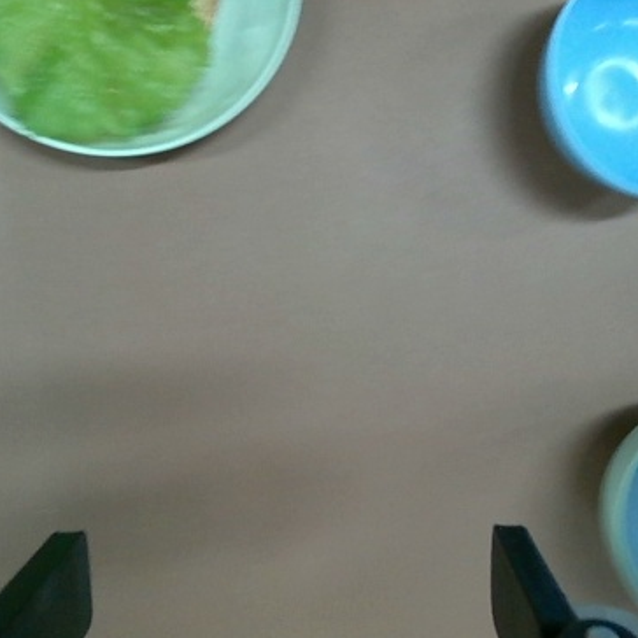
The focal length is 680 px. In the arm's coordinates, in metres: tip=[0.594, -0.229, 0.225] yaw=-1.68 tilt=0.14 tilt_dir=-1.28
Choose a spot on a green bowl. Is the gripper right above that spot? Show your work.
Green bowl: pixel (630, 502)
Where the gripper would land: (269, 378)
Error right in the picture ~ 0.194 m
Error up in the picture ~ -0.068 m
Picture right, in the arm's axes = (cos(yaw), sin(yaw)) = (cos(-1.68), sin(-1.68)) = (-0.109, -0.994)
Picture up, in the arm's axes = (-sin(yaw), cos(yaw)) = (0.994, -0.109)
Move = error right * picture right + error up * picture up = 0.194 * (-0.109, -0.994) + (-0.068) * (0.994, -0.109) = (-0.089, -0.185) m
New position = tip + move = (0.594, -0.229) + (-0.089, -0.185) = (0.505, -0.414) m
Length of the move = sqrt((-0.089)**2 + (-0.185)**2) = 0.205 m
Lined up (within 0.02 m)? 0.205 >= 0.02, so no
